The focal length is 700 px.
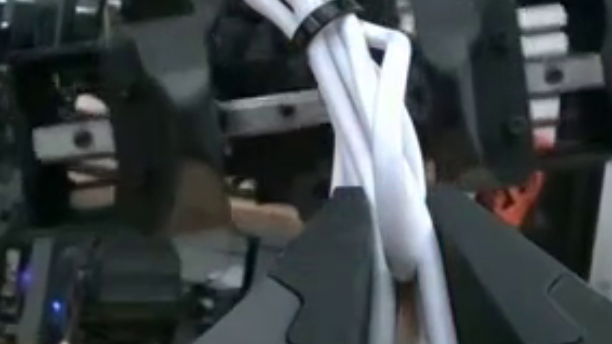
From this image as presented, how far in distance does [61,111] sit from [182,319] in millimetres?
413

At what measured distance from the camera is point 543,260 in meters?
0.080

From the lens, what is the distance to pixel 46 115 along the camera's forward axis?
21.2 cm

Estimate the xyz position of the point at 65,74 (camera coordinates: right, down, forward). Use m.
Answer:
(-0.073, -0.030, 0.213)

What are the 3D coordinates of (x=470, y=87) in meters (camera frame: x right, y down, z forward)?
(0.045, -0.023, 0.190)

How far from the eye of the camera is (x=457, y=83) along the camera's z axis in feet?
0.617

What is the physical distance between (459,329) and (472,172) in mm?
111

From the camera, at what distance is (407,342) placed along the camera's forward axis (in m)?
0.090

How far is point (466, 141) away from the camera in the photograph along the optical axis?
18.8cm

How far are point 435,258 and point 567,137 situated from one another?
15.0 cm

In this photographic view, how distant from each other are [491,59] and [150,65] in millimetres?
96

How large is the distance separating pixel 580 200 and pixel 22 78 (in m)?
0.495

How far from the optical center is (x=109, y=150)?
0.688 feet

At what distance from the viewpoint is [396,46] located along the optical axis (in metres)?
0.109

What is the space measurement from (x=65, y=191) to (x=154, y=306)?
382mm

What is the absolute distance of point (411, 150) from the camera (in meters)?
0.101

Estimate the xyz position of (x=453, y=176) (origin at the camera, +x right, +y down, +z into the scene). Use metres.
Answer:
(0.041, 0.001, 0.193)

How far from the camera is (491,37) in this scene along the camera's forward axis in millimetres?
197
